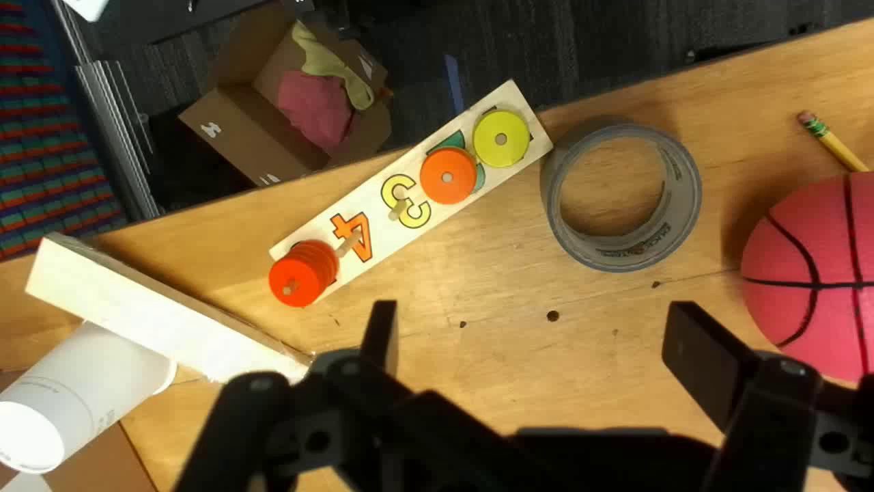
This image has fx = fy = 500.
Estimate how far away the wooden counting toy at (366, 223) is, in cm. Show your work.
Real size ≈ 20.8 cm
Edge pixels: (271, 288), (533, 113)
Size in pixels = √((533 − 271)² + (288 − 113)²) = 315 px
Distance from the camera = focal length × real size / size in pixels = 500 × 20.8 / 315 = 33.0 cm
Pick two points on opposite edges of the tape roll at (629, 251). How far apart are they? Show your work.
Real size ≈ 8.8 cm
Edge pixels: (547, 215), (697, 170)
Size in pixels = √((697 − 547)² + (215 − 170)²) = 157 px
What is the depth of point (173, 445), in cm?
47.0
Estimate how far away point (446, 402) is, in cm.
9.6
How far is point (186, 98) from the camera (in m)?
1.228
